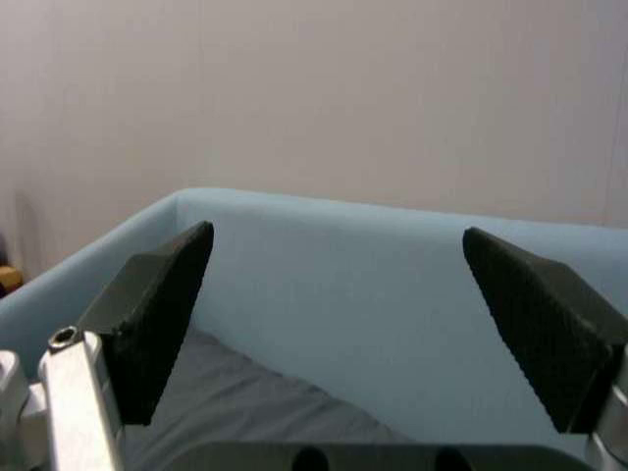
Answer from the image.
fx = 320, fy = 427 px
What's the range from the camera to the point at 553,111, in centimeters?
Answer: 63.0 centimeters
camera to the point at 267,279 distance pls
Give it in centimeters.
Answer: 94.2 centimeters
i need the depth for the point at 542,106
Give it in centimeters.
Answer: 63.9 centimeters
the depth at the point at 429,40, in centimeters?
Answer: 73.6 centimeters
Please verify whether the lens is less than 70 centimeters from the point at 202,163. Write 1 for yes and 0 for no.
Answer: 0
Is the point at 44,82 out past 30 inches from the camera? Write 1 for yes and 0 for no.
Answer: 1
